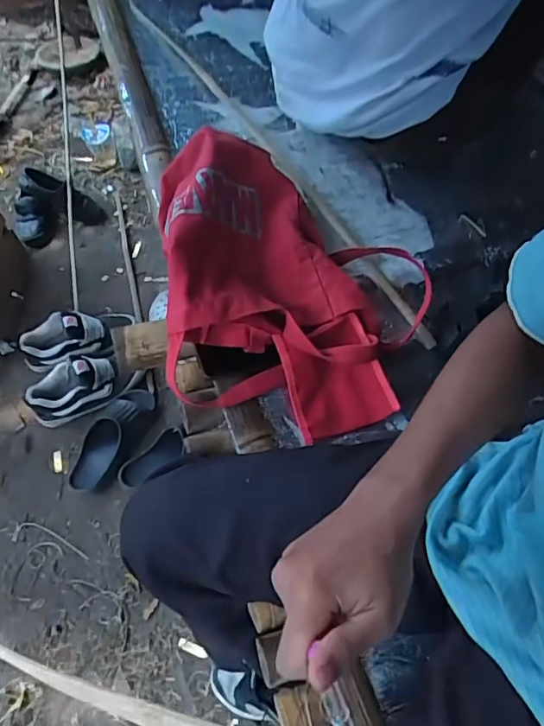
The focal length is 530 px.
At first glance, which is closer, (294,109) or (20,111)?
(294,109)

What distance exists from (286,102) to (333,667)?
86.2cm

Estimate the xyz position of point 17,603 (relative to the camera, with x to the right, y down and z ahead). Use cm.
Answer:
(-48.6, 46.0, 101.4)

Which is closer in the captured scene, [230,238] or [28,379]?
[230,238]

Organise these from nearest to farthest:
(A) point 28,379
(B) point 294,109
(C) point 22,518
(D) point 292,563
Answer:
(D) point 292,563 → (B) point 294,109 → (C) point 22,518 → (A) point 28,379

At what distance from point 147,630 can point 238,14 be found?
1.21 metres

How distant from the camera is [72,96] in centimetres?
195.2

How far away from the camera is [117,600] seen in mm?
1019

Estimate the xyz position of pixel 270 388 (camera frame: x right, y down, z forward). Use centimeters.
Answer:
(-0.2, 3.2, 65.7)

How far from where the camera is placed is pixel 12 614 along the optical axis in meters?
1.00

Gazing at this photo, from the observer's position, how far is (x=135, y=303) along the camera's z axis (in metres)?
1.51

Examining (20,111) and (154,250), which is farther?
(20,111)

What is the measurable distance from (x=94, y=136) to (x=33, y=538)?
125.1cm

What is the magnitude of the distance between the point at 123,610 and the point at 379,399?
69.5cm

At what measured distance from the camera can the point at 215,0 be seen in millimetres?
1046

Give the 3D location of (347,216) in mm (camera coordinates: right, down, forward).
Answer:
(118, -228, 827)

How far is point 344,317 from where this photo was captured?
676 mm

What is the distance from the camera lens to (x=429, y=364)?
711mm

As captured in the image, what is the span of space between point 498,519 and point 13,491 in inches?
39.95

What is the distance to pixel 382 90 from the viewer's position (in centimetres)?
74.8

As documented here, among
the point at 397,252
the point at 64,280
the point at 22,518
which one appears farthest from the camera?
the point at 64,280

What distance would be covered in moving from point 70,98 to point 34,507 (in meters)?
1.57

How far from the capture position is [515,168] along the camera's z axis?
93.4cm
